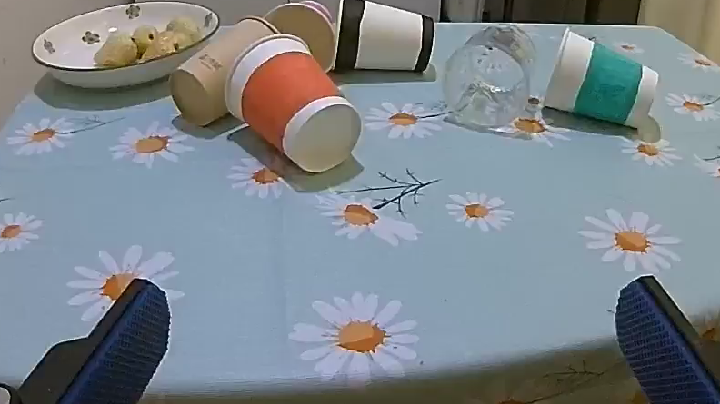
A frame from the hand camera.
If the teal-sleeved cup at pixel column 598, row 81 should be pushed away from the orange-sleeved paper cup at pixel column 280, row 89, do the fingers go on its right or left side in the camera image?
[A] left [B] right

A

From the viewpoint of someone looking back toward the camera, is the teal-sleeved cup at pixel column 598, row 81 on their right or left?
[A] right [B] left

B

